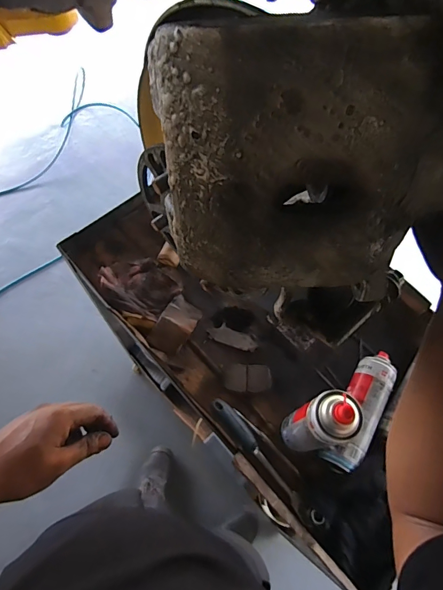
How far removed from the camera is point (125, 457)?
53.67 inches

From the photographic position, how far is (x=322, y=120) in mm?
127

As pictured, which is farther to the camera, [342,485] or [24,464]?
[342,485]

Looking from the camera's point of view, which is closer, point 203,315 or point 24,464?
point 24,464

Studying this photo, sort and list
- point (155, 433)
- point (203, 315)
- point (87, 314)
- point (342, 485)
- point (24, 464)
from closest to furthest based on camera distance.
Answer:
point (24, 464)
point (342, 485)
point (203, 315)
point (155, 433)
point (87, 314)

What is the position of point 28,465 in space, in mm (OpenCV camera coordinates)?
(-179, 158, 353)

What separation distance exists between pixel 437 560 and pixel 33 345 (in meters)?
1.544

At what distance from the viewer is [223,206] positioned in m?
0.146

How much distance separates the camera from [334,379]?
0.696m

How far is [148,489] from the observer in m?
1.202

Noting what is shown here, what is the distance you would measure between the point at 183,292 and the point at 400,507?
50.9cm

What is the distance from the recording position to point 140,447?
53.75 inches

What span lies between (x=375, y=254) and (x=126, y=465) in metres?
1.408

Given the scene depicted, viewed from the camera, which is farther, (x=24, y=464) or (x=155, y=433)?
(x=155, y=433)

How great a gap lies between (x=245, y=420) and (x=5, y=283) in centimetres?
143.1

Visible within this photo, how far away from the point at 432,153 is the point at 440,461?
27.1cm

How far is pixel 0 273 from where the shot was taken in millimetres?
1648

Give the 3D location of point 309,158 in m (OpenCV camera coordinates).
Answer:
(0.031, -0.048, 0.133)

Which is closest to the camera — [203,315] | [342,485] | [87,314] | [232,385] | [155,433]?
[342,485]

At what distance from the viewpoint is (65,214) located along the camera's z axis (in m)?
1.720

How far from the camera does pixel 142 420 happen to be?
4.528 ft

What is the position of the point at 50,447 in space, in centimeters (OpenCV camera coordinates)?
(-16.4, 14.7, 36.6)

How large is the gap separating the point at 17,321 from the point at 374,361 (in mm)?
1406
